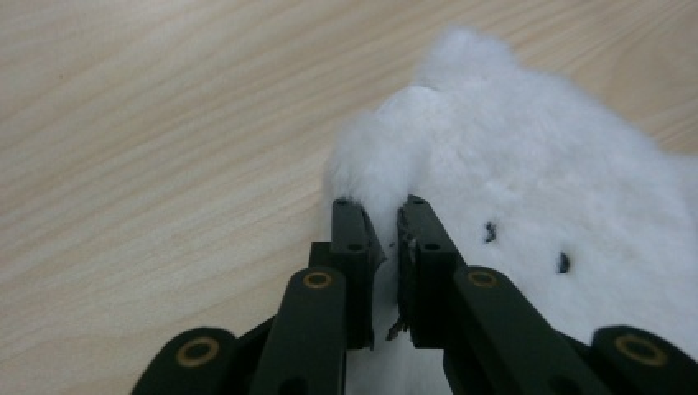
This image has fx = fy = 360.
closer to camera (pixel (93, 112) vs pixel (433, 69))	pixel (93, 112)
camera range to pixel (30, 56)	5in
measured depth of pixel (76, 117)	5in
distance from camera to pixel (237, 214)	5in
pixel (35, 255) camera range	5in
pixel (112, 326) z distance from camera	5in
